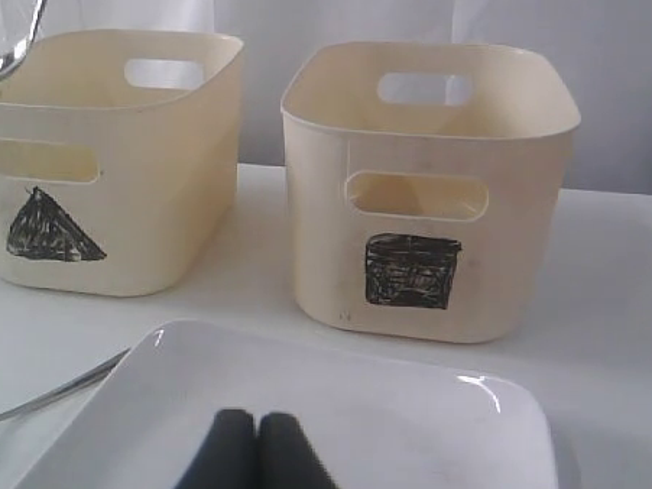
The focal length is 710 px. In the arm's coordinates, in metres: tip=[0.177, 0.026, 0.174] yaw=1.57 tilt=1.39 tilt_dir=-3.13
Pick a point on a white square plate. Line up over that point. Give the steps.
White square plate: pixel (402, 428)
Where the gripper would land: below the picture
Gap right in the picture ≈ 0.071 m
Gap up in the picture ≈ 0.196 m
Picture right, in the arm's axes = (cos(yaw), sin(yaw)) = (cos(1.57), sin(1.57)) = (0.001, 1.000)
Picture up, in the arm's axes = (-sin(yaw), cos(yaw)) = (-1.000, 0.001)
Move = gap right * picture right + gap up * picture up = 0.071 * (0.001, 1.000) + 0.196 * (-1.000, 0.001) = (-0.196, 0.071) m
Target = tip + move = (0.177, 0.026) + (-0.196, 0.071) = (-0.019, 0.097) m
Length of the move = sqrt((-0.196)^2 + 0.071^2) = 0.208 m
Lined up to begin with (within 0.02 m)? 0.208 >= 0.02, so no
